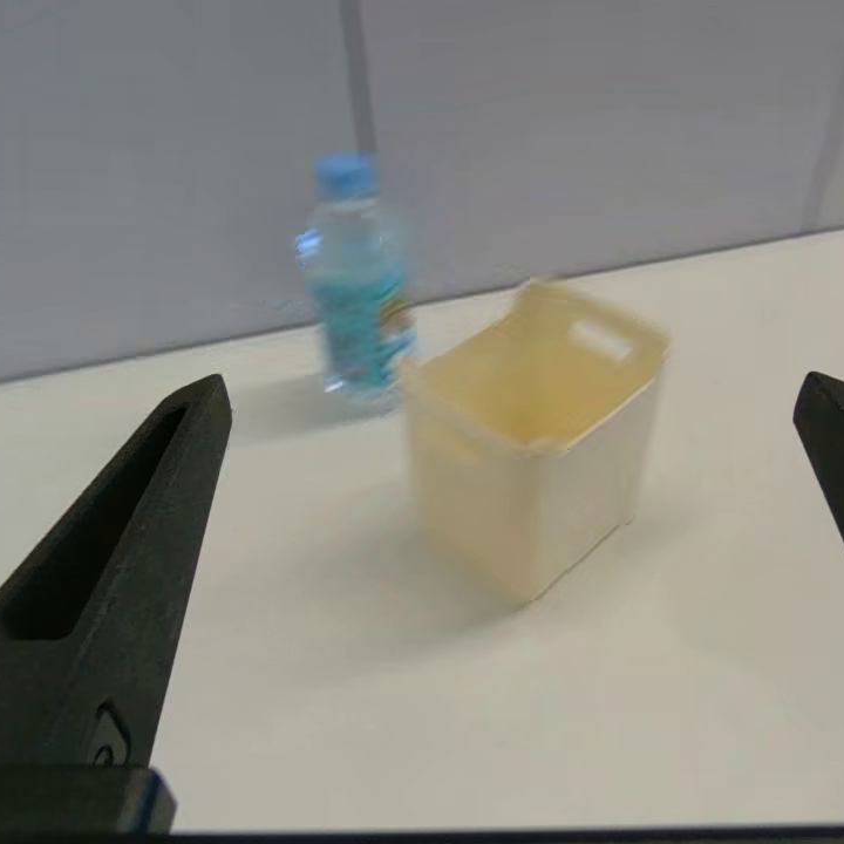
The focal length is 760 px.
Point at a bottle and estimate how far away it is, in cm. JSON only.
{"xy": [347, 242], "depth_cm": 46.4}
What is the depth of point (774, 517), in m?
0.46
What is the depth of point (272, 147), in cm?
53.7
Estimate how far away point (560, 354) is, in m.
0.43
